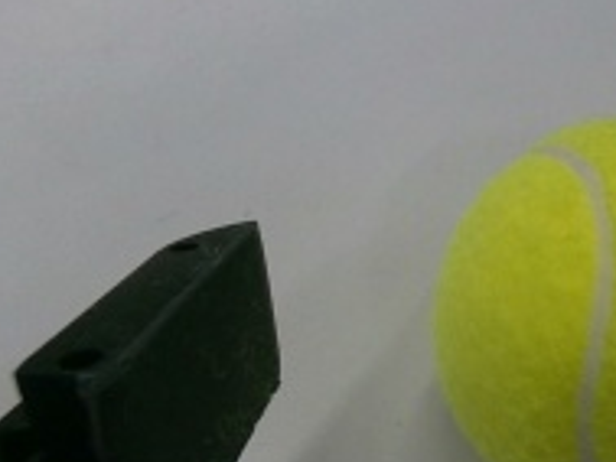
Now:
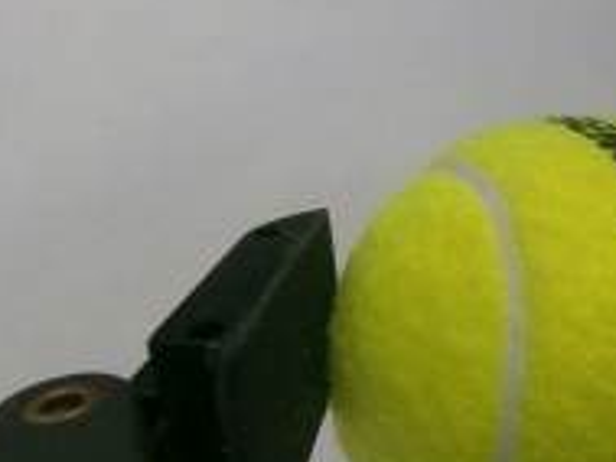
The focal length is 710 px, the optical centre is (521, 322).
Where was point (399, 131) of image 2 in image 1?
[398, 161]
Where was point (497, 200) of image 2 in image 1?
moved
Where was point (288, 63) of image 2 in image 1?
[240, 59]
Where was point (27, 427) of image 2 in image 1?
on the gripper
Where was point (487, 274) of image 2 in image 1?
moved
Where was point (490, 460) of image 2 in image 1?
moved
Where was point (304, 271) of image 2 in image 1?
on the gripper
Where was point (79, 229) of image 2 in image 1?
out of view
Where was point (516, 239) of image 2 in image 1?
moved
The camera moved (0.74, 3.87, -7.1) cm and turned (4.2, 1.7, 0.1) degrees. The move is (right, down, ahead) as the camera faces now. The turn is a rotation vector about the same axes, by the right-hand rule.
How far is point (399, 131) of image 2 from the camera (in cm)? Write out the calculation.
Match in image 1: (398, 161)
Lens distortion: small
Corrected for the turn = (398, 161) rotated by (-4.2, -1.7, -0.1) degrees = (378, 214)
Parallax in y = 214 - 131 = 83 px
Pixels from centre = 214 - 322 = -108 px
Depth = (focal length × move down - pixels from centre × move ahead) / parallax = (710 × 3.87 - (-108) × (-7.1)) / 83 = (2747.7 - 766.8) / 83 = 1980.9 / 83 = 23.9 cm
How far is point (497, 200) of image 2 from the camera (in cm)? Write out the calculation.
Match in image 1: it moved, so can't triangulate
Depth ≈ 7.0 cm
